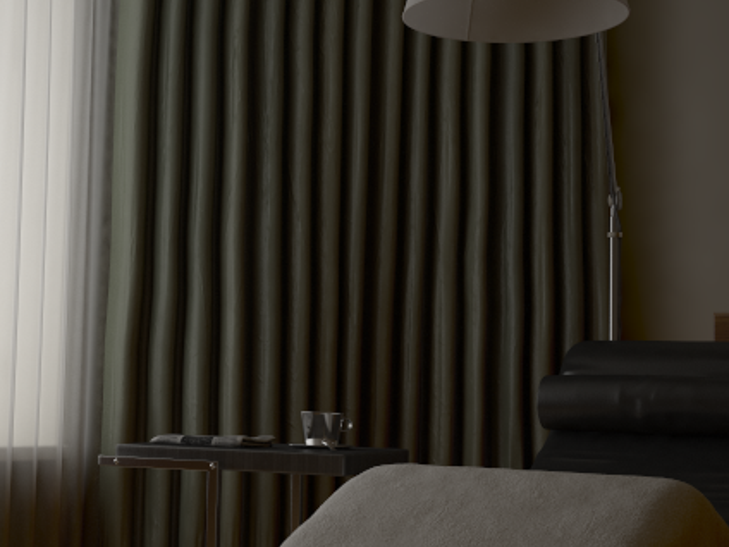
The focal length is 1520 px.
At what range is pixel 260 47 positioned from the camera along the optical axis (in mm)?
4375

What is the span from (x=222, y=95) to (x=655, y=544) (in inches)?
90.2

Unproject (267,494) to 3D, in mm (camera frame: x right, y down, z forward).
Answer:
(-272, 615, 4240)

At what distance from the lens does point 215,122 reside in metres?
4.30

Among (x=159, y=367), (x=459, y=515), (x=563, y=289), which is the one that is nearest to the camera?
(x=459, y=515)

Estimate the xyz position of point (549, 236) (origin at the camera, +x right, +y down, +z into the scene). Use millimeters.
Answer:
(544, -111, 4615)

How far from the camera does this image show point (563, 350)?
4618 millimetres

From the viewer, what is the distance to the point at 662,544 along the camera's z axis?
8.05ft

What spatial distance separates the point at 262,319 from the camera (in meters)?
4.29

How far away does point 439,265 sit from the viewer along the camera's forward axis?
456cm

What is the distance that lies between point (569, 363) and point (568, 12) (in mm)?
970

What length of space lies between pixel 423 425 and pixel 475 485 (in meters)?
1.90

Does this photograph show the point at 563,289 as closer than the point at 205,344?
No

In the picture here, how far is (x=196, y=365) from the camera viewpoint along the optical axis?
4212 millimetres

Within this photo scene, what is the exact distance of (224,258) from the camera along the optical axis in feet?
14.0

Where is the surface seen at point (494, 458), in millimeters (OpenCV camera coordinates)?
(377, 545, 4569)

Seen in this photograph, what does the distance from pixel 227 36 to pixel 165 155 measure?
40cm

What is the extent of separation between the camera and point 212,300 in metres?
4.31

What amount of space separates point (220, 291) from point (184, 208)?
0.26 meters

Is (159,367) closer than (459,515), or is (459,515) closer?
(459,515)

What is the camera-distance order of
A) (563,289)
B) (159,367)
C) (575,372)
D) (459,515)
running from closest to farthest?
1. (459,515)
2. (575,372)
3. (159,367)
4. (563,289)

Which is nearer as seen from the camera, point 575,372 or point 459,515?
point 459,515

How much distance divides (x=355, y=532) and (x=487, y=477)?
0.30 metres
